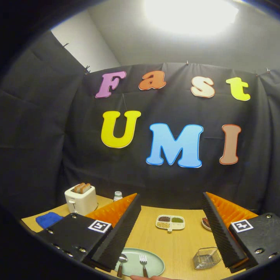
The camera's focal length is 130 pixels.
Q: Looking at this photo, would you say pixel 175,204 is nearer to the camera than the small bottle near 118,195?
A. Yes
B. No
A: B
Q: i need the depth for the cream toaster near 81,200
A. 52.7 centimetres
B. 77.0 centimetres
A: A
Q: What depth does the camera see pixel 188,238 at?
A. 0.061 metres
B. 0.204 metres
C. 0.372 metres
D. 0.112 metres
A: C
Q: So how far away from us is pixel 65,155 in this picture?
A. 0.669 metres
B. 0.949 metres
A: B
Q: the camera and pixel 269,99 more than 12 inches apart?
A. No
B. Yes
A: B
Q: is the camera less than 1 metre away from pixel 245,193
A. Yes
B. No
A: A
